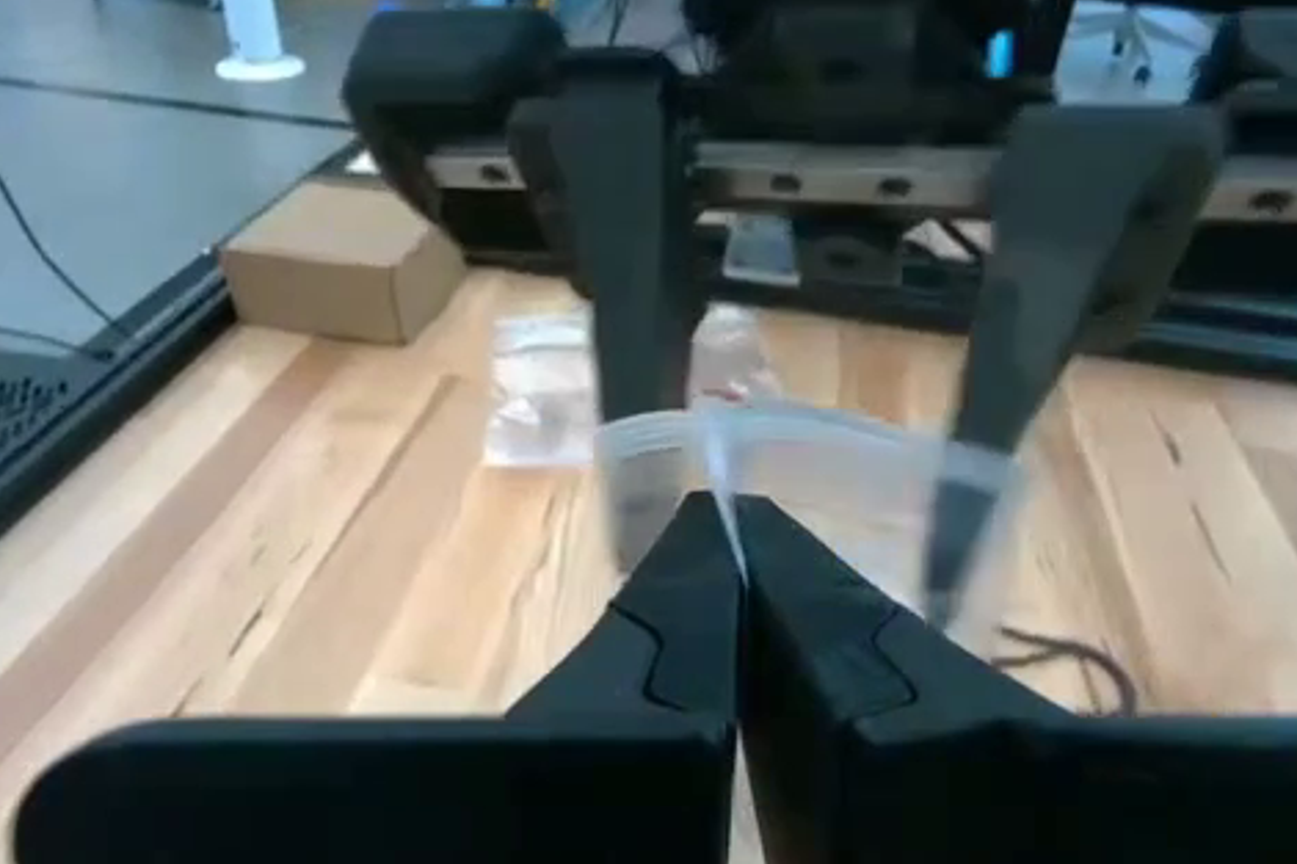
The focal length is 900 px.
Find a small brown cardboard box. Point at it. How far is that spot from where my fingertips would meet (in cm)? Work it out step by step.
Where the fingertips would meet: at (727, 540), depth: about 11.0 cm
Small brown cardboard box: at (340, 266), depth: about 50.5 cm
Ahead = object depth - fingertip depth = 50.5 - 11.0 = 39.5 cm
Right of the fingertips: about -18.2 cm
Down from the fingertips: about -8.6 cm
Distance = sqrt(ahead^2 + right^2 + down^2) = sqrt(39.5^2 + (-18.2)^2 + (-8.6)^2) = 44.3 cm
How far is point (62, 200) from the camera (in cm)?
238.0
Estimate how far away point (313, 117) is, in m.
2.962
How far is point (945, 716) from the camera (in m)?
0.057
